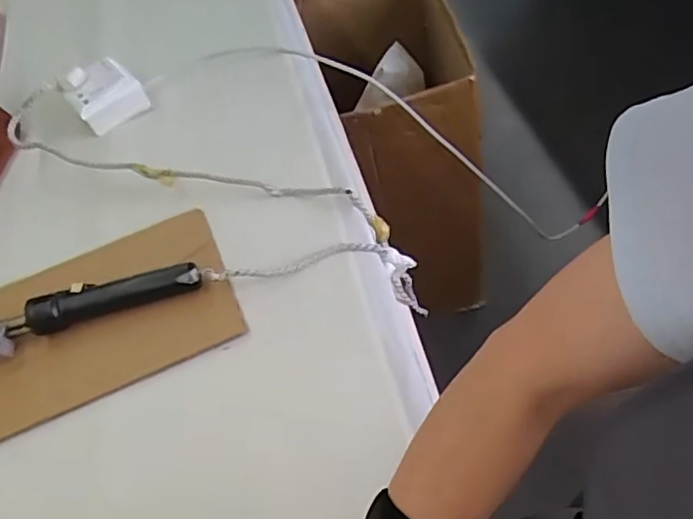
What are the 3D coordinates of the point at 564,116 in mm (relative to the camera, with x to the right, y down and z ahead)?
(560, -368, 1493)

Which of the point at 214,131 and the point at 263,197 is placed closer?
the point at 263,197

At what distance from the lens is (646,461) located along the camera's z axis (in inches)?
8.57

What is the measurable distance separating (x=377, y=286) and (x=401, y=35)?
814mm

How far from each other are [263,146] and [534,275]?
0.728 metres

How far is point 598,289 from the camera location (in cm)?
26.6

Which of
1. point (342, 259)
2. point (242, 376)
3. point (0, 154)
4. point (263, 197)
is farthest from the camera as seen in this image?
point (0, 154)

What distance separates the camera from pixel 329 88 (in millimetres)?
924

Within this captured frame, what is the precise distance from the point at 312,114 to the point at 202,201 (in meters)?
0.247

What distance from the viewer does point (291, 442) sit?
540 mm

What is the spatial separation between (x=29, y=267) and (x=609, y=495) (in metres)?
0.682

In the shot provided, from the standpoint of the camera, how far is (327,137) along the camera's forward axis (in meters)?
0.899

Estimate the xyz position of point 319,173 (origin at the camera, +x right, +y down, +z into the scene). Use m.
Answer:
(-0.038, -0.129, 0.911)

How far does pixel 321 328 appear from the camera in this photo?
606mm

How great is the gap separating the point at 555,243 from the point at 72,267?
96.3 cm

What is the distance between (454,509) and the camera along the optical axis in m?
0.325

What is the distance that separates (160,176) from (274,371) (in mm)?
284

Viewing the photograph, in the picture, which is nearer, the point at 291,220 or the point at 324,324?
the point at 324,324

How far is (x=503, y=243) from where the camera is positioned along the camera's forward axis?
1.253 metres

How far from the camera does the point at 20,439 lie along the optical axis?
553 mm

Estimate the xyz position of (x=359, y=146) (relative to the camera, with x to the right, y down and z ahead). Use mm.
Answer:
(24, -190, 1019)

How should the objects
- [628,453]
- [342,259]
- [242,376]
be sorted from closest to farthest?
[628,453] → [242,376] → [342,259]

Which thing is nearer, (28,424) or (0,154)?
(28,424)
